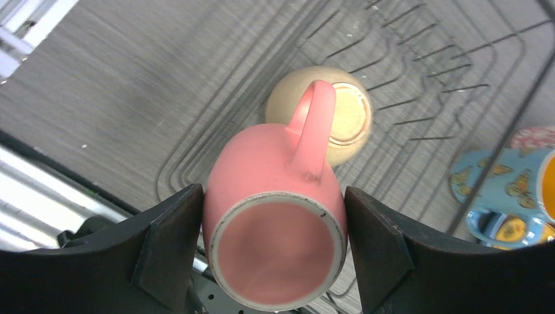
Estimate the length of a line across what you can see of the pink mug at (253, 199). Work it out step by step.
True size ≈ 6.3 cm
Endpoints: (204, 203), (341, 192)
Size in pixels = √((341 - 204)² + (203 - 192)²) = 137 px
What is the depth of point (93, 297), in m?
0.06
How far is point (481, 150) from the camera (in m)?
0.40
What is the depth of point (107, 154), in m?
0.28
